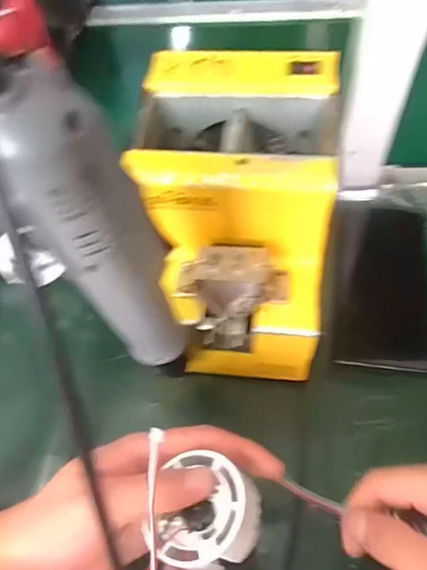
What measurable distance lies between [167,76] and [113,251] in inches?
7.63

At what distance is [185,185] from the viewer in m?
0.27

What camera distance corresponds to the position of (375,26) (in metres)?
0.33

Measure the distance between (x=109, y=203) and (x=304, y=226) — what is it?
0.511 ft

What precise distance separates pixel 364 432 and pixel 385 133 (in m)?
0.25

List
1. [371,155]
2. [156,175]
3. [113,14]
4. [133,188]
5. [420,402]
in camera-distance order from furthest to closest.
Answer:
[113,14], [371,155], [420,402], [156,175], [133,188]

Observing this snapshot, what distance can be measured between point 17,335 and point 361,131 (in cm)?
33.9

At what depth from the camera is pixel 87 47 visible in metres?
0.67

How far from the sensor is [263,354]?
315 millimetres

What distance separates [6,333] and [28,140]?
30.5cm

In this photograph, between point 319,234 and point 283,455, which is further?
point 283,455

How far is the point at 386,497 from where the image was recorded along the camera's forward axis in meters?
0.22

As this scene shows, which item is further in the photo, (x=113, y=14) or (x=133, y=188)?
(x=113, y=14)

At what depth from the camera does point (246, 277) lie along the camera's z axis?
0.28 m

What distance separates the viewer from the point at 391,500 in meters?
0.22

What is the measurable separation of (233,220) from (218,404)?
0.495 ft

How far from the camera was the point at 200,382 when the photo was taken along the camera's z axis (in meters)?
0.36

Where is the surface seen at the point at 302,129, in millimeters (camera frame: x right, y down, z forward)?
(62, -105, 329)

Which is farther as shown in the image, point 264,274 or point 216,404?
point 216,404

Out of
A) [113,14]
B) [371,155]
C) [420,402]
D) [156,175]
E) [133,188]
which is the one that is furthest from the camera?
[113,14]

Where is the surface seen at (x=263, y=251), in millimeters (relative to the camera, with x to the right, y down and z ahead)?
(31, -19, 285)

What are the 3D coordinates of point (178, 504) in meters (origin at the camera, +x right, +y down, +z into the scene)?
(-0.017, 0.105, 0.204)

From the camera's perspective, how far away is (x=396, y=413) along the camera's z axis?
0.32 metres
